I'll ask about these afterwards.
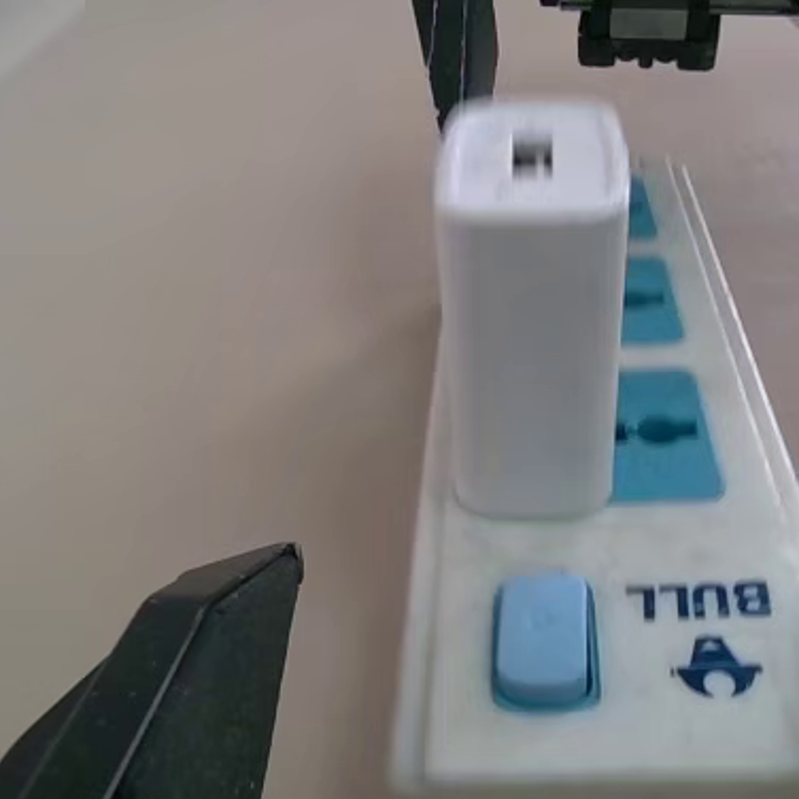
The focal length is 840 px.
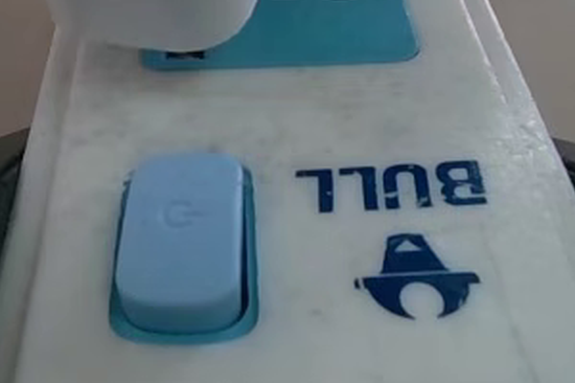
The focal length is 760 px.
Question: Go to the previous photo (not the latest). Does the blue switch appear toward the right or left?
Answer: right

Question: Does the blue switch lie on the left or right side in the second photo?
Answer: left

